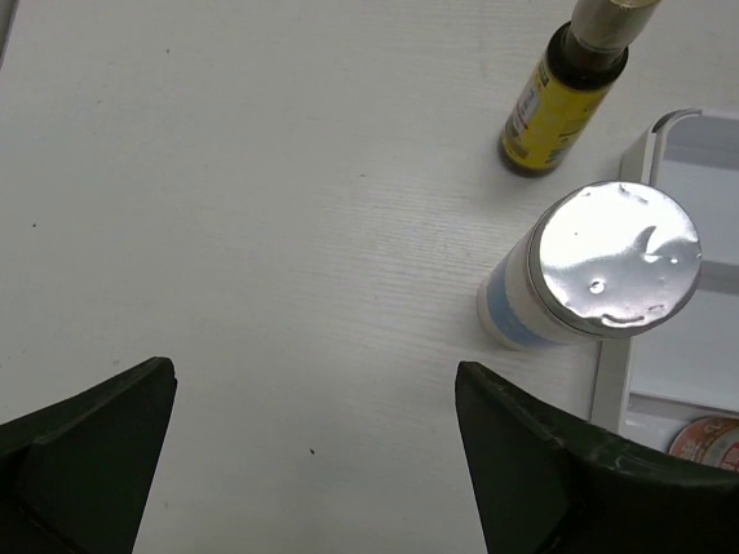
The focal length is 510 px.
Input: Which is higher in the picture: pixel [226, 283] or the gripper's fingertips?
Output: In the picture, pixel [226, 283] appears higher than the gripper's fingertips.
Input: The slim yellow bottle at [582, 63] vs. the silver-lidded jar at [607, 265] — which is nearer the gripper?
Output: It's the silver-lidded jar.
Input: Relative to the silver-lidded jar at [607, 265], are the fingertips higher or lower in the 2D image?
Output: In the 2D image, the fingertips appear lower than the silver-lidded jar at [607, 265].
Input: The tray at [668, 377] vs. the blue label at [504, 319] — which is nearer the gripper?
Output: It's the blue label.
